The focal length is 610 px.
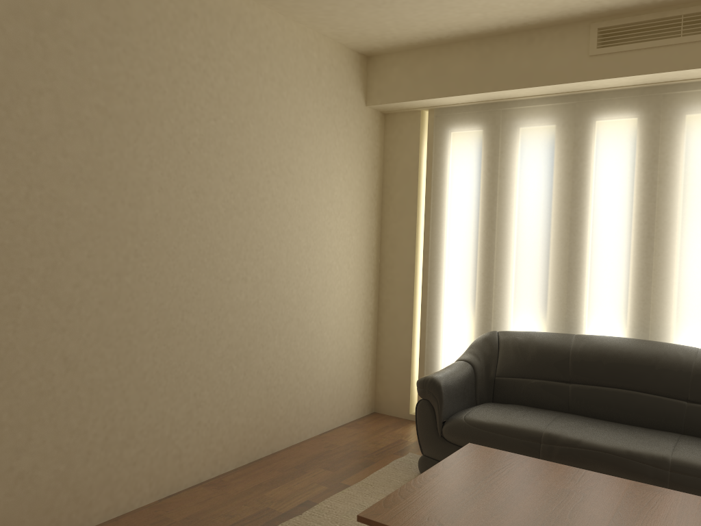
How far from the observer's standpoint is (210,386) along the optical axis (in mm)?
3719

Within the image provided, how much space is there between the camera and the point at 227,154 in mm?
3741

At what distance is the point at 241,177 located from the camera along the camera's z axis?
3.85 meters

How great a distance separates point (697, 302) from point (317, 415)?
275 cm

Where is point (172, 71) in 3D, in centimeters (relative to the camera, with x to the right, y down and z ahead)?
(-99, -106, 337)

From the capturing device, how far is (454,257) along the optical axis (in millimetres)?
4859

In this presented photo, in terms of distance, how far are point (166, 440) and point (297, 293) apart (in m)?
1.38

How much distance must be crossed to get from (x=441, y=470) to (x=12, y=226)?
2203 millimetres

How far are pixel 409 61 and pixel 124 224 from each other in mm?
2659

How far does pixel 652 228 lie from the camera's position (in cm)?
405

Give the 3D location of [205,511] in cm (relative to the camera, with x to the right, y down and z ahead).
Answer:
(-79, 135, 331)

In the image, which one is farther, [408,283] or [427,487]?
[408,283]

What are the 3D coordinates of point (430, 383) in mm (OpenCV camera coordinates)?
(506, 767, 3853)

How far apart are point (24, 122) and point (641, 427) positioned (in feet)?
12.3

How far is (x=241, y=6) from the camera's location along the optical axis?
377 cm

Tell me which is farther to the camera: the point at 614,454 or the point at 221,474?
the point at 221,474

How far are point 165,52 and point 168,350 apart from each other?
165 cm

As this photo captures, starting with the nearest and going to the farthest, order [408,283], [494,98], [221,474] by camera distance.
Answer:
1. [221,474]
2. [494,98]
3. [408,283]

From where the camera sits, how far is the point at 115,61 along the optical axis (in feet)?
10.1

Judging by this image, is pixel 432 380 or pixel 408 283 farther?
pixel 408 283

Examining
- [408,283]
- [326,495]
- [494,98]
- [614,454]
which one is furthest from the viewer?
[408,283]

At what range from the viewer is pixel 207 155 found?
11.8 feet

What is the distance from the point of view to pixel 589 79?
4.00 m
